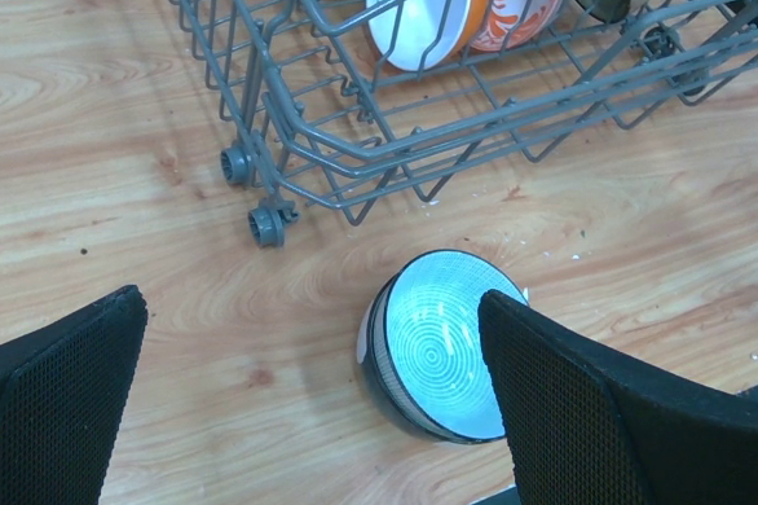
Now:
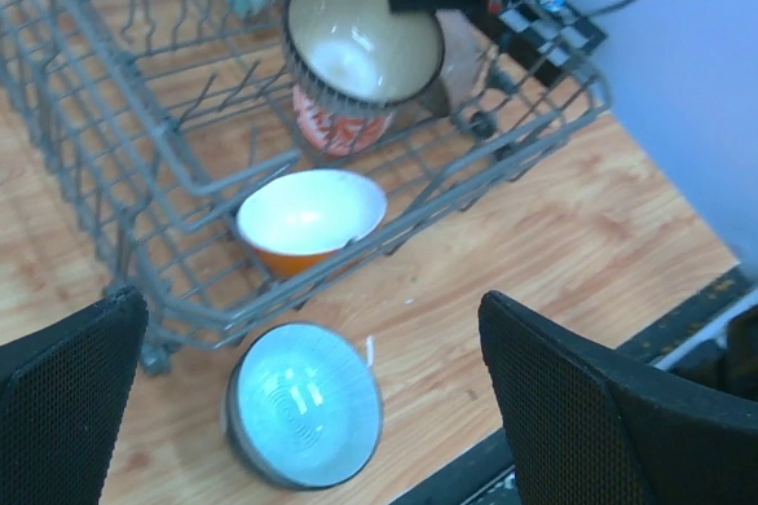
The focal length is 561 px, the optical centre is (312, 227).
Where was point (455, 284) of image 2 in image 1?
[630, 247]
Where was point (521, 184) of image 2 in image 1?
[723, 143]
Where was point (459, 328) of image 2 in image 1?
[632, 296]
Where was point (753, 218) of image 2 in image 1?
out of view
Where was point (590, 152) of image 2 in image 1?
out of view
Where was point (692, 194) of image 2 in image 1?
out of view
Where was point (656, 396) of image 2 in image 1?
on the gripper
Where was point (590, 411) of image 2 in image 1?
on the gripper
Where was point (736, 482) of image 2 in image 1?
on the gripper
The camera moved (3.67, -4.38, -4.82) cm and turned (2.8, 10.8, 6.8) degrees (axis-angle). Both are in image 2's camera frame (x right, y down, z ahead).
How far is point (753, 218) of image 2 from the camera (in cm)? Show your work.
Match in image 1: out of view, so can't triangulate
Estimated depth ≈ 74.9 cm
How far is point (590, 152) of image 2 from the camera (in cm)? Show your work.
Match in image 1: out of view, so can't triangulate
Estimated depth ≈ 74.4 cm
